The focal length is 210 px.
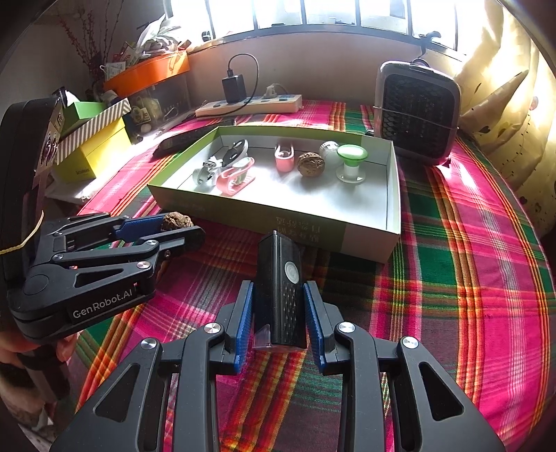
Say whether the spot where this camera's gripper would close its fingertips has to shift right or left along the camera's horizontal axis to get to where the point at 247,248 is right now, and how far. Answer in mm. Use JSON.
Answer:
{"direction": "left", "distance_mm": 24}

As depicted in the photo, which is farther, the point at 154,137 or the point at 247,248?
the point at 154,137

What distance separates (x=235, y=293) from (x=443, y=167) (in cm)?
31.6

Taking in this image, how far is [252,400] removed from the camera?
98 millimetres

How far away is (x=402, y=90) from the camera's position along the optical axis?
18.1 centimetres

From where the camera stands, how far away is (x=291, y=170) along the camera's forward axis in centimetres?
23.7

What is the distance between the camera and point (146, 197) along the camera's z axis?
249 mm

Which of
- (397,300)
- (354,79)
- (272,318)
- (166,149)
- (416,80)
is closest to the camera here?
(272,318)

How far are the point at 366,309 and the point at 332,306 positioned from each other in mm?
51

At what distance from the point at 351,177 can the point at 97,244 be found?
24.4 centimetres

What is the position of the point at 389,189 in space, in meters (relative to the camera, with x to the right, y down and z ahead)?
(0.114, -0.044, 0.191)

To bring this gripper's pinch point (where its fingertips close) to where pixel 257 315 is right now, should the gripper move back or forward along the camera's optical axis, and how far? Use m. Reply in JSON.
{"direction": "back", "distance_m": 0.029}

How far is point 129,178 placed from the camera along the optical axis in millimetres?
302

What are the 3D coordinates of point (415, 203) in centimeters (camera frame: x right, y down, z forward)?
(14.4, -3.1, 18.7)

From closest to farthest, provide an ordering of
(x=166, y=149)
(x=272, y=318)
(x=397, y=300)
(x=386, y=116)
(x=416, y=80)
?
(x=272, y=318) → (x=397, y=300) → (x=416, y=80) → (x=386, y=116) → (x=166, y=149)

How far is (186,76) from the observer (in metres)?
0.518

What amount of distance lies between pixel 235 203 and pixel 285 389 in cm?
13.4

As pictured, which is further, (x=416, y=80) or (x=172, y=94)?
(x=172, y=94)

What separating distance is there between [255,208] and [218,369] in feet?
0.374

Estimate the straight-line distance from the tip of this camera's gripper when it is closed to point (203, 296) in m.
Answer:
0.059

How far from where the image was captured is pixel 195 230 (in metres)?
0.146

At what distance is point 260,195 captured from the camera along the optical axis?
21.4 cm

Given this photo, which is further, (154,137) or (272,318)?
(154,137)

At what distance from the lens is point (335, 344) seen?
0.073m

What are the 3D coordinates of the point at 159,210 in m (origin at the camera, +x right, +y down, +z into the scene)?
(-0.137, -0.026, 0.223)

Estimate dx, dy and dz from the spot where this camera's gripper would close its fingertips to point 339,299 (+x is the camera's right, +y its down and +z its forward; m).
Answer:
(0.042, 0.009, 0.007)

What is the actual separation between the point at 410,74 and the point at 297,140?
17.4 cm
